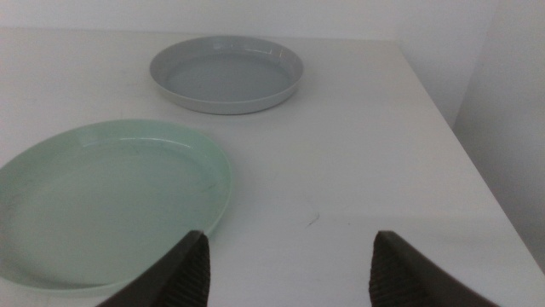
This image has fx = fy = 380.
For the fingers to line up with the mint green bowl near [101, 200], the hand should shift fourteen centimetres to the left.
In the left-right direction, the grey bowl near [227, 72] is displaced from the claw by seven centimetres to the left.
Moving straight along its axis, the tool tip reaches the level of the mint green bowl near [101, 200] after seventeen centimetres.
The approach-axis offset between the TCP and the grey bowl near [227, 72] is forty-one centimetres.
